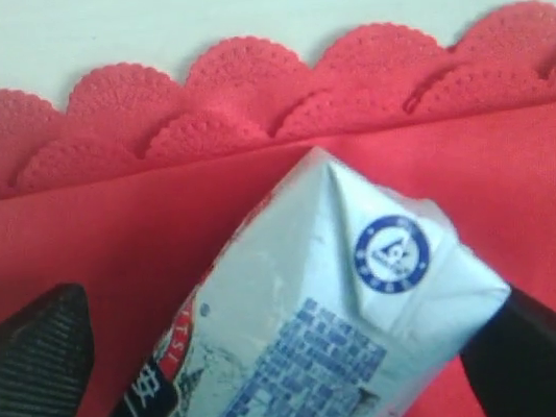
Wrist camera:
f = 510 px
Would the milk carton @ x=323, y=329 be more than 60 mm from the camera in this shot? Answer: Yes.
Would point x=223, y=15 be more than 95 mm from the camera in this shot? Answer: Yes.
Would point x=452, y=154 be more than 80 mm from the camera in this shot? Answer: Yes.
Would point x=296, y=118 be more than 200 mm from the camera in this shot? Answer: No.
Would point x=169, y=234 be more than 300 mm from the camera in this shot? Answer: No.
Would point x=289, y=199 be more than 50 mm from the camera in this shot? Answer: Yes.
